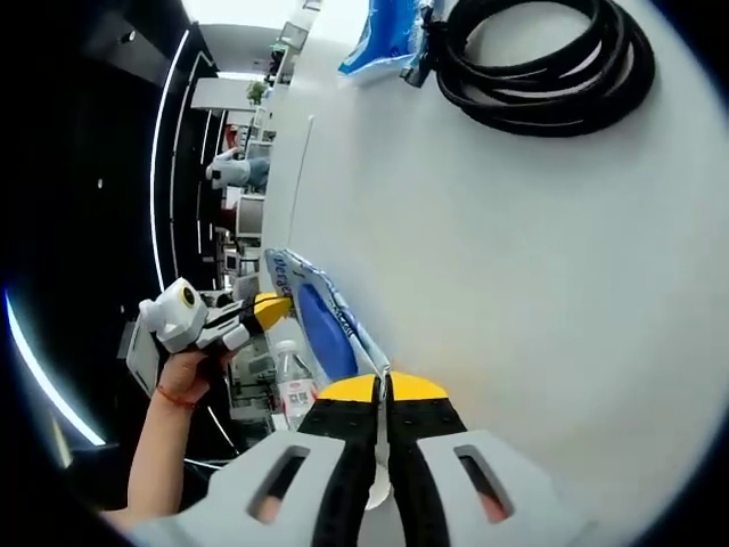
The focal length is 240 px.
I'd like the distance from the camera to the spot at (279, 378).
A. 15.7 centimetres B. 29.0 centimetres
B
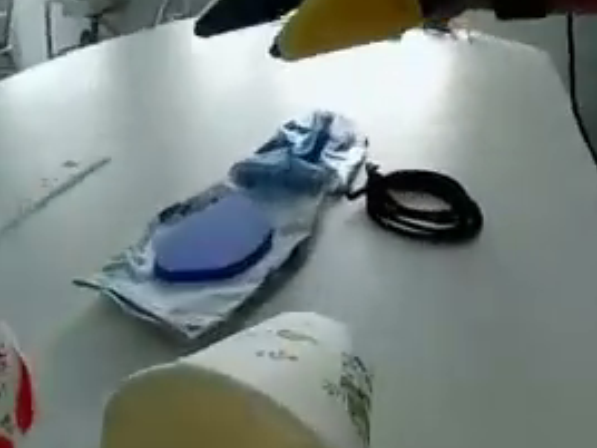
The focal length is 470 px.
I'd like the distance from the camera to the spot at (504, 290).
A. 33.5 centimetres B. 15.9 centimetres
A
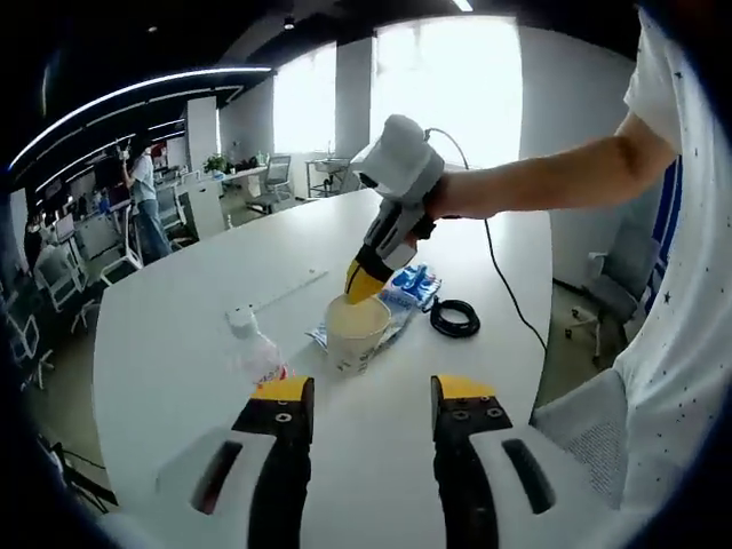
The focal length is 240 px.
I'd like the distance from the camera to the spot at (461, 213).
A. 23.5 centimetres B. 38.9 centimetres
A
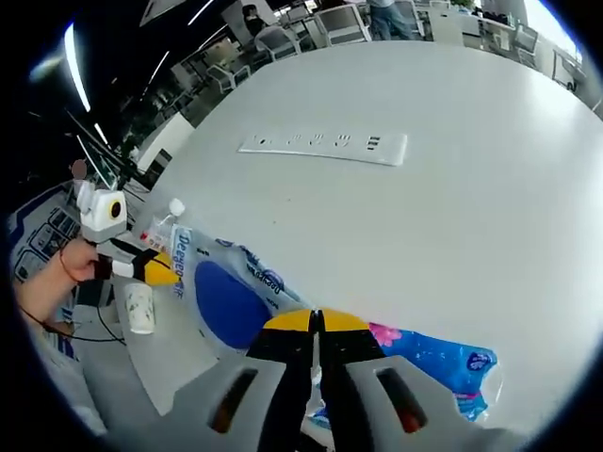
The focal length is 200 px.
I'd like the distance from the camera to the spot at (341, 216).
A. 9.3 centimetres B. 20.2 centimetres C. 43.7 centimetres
B
